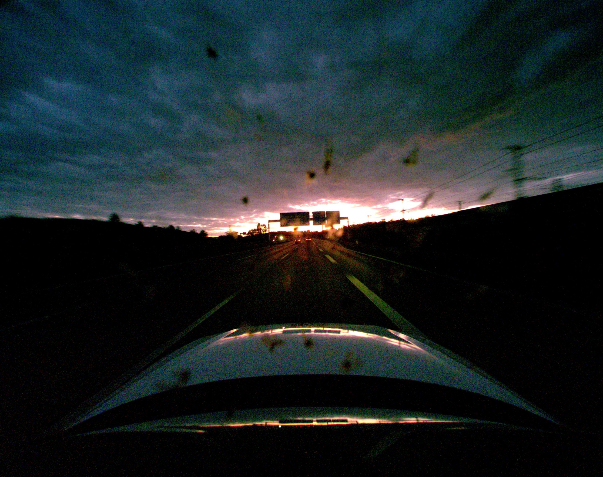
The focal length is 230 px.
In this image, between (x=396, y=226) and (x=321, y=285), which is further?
(x=396, y=226)

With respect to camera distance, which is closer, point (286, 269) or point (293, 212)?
point (286, 269)

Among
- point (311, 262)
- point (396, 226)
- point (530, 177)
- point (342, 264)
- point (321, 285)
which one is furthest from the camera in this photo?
point (396, 226)

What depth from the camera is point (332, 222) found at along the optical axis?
6864 centimetres

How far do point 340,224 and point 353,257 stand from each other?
52.1 m

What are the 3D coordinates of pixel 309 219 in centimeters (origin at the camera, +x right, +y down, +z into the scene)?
(104, -536, 6869)

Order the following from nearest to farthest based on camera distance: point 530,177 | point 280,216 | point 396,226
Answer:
point 530,177
point 396,226
point 280,216

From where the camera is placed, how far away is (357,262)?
47.0 ft

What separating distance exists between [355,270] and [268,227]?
60045 millimetres

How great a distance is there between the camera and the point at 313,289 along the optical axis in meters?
6.91

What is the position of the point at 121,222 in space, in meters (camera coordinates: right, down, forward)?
(-46.38, -3.65, 56.78)

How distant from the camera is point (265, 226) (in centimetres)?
6816

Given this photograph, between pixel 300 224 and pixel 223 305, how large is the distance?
63.5 m

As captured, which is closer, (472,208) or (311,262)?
(311,262)

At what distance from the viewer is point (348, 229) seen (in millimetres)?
68917

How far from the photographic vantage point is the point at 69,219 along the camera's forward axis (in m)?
45.2

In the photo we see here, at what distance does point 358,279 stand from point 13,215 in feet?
190

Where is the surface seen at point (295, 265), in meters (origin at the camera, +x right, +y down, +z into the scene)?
(-0.62, 1.66, 13.50)

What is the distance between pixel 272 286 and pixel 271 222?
6291 cm

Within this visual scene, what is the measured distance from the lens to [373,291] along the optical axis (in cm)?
644

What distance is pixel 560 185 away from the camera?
36160 mm

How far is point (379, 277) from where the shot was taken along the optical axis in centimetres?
872

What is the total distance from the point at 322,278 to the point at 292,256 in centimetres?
1116
